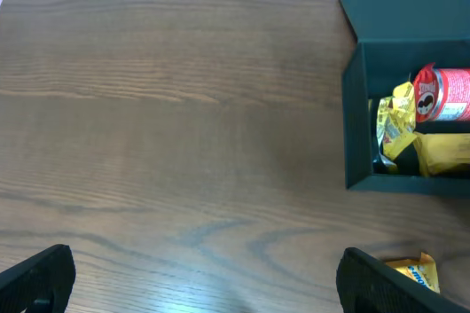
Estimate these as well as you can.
Question: Give the along-axis distance from the fingertip plane to the yellow snack packet at (448, 151). A rough figure will do. Use a full sentence.
Answer: The along-axis distance from the fingertips to the yellow snack packet at (448, 151) works out to 25 cm.

Question: Before grasping the box at (412, 32), what lateral and vertical alignment move is needed? A rough figure will do. Use a full sentence.
Answer: The end effector points straight at the box at (412, 32) after shifting 27 cm right and 6 cm up.

Question: distance camera the box at (412, 32)
A rough figure will do. Use a full sentence.
Answer: The box at (412, 32) appears at a camera distance of 37 cm.

